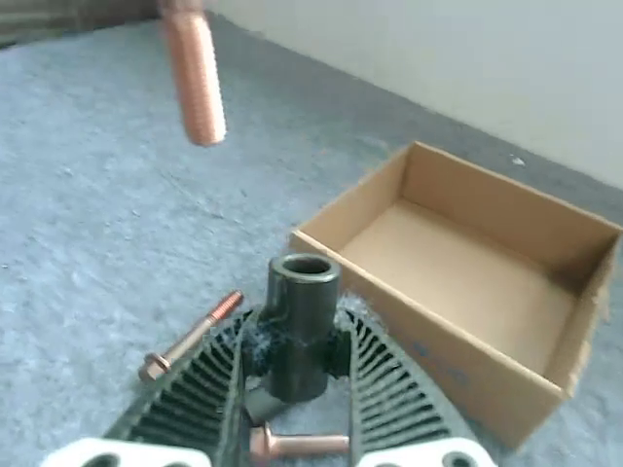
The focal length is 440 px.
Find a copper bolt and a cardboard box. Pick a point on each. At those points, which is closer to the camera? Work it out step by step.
Copper bolt: at (187, 29), depth ≈ 9.1 cm
Cardboard box: at (483, 271), depth ≈ 31.2 cm
Comparison: 9.1 < 31.2
Closer: copper bolt
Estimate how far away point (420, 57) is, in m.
0.488
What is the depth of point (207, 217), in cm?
33.5
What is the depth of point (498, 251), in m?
0.329
